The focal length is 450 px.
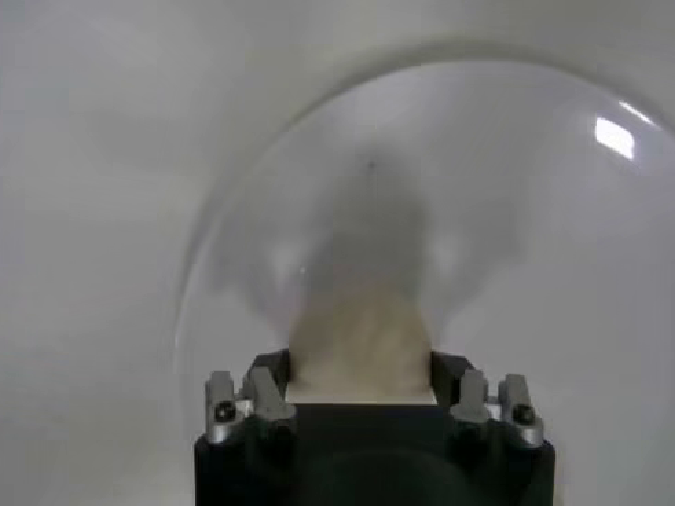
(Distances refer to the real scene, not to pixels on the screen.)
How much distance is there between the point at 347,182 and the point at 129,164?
119 millimetres

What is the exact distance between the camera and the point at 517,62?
25.1 centimetres

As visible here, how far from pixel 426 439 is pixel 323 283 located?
115mm

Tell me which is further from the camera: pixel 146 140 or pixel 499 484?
pixel 146 140

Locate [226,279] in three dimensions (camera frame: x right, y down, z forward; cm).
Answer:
(-5.8, 1.4, 23.5)

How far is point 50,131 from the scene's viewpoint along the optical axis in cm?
24.2

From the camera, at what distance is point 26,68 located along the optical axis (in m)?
0.240

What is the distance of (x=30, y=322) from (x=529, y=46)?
316mm

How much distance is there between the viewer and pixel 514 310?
254 mm

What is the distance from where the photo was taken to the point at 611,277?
0.255 m

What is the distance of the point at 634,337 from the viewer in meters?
0.258

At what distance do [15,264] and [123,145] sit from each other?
0.087 m

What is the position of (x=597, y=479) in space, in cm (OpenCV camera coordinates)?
(15.2, 13.2, 26.1)

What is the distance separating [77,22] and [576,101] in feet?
0.888

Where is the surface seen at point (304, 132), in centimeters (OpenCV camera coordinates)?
(-1.7, -6.2, 23.1)

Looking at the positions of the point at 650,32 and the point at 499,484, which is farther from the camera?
the point at 650,32

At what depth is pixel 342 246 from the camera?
0.246m

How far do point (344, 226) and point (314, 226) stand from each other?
16 mm

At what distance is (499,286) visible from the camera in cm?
25.3

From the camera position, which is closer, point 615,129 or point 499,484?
point 499,484

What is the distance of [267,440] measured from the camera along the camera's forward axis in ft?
0.474
